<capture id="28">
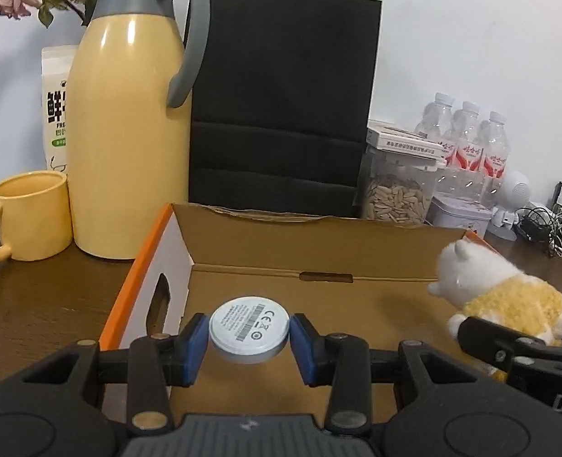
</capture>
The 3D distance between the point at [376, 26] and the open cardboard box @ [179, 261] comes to 367 millimeters.
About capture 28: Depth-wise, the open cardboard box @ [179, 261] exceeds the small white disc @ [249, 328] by 158 millimeters.
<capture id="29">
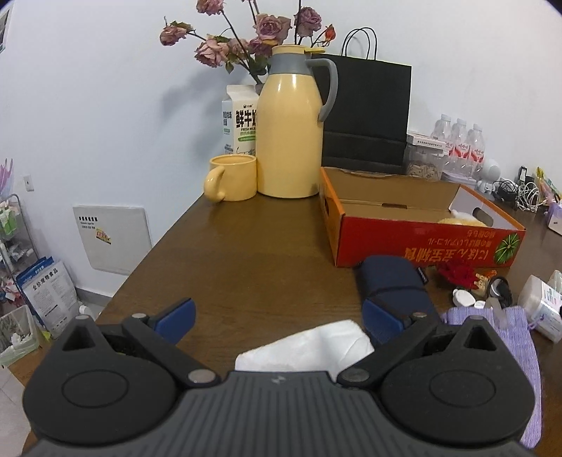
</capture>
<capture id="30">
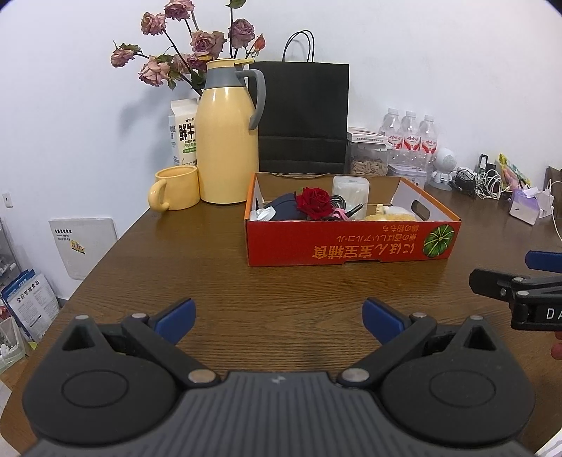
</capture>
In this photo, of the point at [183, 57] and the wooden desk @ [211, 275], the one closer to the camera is the wooden desk @ [211, 275].
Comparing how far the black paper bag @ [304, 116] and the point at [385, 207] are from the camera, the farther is the black paper bag @ [304, 116].
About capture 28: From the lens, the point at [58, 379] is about 72 millimeters away.
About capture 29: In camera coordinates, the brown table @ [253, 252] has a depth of 349 millimeters.
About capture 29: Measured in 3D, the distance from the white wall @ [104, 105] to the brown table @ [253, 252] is 828 millimeters.
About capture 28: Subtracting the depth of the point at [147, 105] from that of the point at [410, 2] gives 175 millimeters.
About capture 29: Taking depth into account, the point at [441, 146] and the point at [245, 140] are 472 millimeters apart.
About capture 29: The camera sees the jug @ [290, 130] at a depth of 460 millimeters.
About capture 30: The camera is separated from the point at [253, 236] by 329 millimeters.
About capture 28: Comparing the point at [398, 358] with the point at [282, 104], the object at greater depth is the point at [282, 104].
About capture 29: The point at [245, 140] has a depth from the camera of 556 millimeters.
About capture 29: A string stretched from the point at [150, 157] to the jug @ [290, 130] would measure 551 millimeters.
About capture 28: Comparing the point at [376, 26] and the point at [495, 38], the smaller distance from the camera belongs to the point at [376, 26].
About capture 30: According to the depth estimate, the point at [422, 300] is 290 millimeters from the camera.
